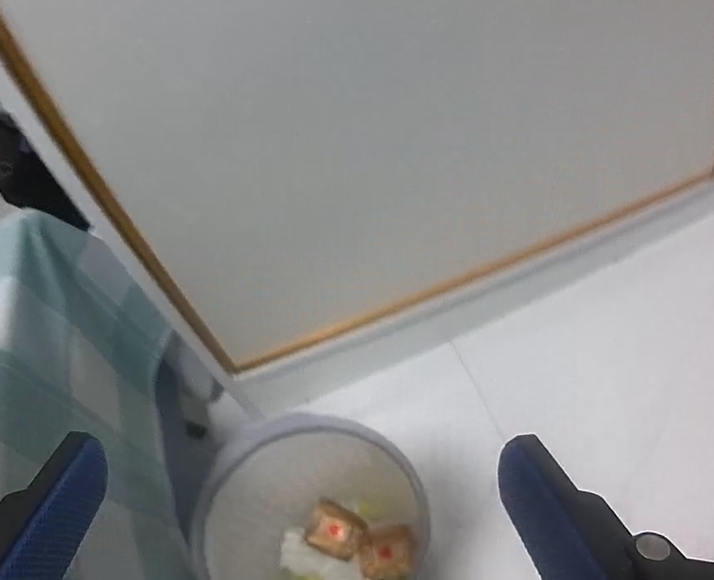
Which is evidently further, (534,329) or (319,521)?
(534,329)

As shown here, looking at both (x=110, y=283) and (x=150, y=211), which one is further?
(x=110, y=283)

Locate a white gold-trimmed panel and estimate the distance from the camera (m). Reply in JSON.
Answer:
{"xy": [376, 52], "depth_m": 0.361}

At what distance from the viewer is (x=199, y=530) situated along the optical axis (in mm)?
388

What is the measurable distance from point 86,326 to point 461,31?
0.413 meters

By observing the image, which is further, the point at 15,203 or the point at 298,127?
the point at 15,203

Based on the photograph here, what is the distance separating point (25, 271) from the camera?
0.344 meters

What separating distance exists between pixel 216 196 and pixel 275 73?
11.9cm

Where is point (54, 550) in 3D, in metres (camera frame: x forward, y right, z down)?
(0.075, -0.056, 0.050)

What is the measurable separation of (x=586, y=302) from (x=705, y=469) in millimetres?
301

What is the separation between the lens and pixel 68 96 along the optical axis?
0.972 feet

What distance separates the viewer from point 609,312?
0.681m

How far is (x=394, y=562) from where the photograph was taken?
51.0 cm

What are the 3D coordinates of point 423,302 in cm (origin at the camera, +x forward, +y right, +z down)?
(61.9, 8.1, 1.5)

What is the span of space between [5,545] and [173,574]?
37.0 centimetres

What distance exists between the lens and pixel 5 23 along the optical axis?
0.782ft

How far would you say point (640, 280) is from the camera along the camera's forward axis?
69.9 centimetres

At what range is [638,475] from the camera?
0.541 m
